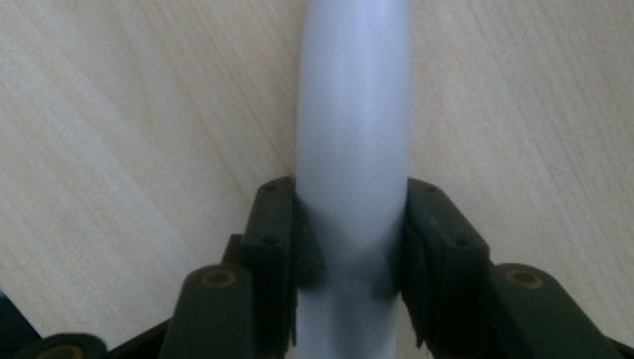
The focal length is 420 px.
- the spot at (606, 148) depth (from camera) (centimeters): 11
- the white handle at pixel (352, 96) range from camera (centimeters): 8
- camera-nearest of the spot at (485, 329) and the spot at (52, 317): spot at (485, 329)
- farther from camera (the spot at (442, 131) vs the spot at (239, 306)): spot at (442, 131)
- range to the spot at (116, 183) (centimeters): 11
- the spot at (625, 39) depth value (centimeters): 11
- line length the white handle at pixel (352, 96) to the spot at (442, 131) (centimeters): 4
